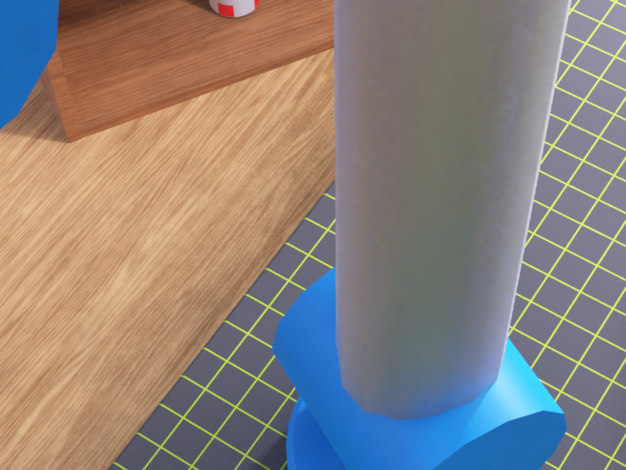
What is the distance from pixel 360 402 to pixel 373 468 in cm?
3.2

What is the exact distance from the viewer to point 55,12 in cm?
38.0

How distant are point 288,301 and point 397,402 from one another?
0.224 meters

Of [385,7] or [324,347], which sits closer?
[385,7]

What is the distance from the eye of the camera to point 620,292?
89.0cm

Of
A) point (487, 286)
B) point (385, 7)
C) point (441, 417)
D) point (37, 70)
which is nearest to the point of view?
point (37, 70)

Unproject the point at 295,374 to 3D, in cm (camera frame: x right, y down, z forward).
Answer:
(-0.9, 7.0, 74.7)

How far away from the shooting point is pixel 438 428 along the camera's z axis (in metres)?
0.684

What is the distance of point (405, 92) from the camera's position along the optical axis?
49.4 cm

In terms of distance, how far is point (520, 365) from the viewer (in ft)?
2.367

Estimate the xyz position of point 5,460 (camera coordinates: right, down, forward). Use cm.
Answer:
(-33.0, 24.1, 158.4)

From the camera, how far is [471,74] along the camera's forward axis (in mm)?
480

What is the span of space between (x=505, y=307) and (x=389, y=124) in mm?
152

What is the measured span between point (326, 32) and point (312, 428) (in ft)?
3.705

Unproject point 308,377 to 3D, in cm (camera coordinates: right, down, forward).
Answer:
(-0.2, 7.1, 73.4)

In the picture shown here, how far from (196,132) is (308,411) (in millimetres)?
1038

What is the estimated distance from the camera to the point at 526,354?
0.869 m

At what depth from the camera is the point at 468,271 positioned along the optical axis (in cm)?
58.5

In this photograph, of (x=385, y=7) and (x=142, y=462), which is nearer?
(x=385, y=7)

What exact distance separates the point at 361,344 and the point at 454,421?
64 mm

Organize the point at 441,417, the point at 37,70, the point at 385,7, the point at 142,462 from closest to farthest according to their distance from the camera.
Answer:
the point at 37,70 < the point at 385,7 < the point at 441,417 < the point at 142,462

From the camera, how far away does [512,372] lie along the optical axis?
2.319 ft
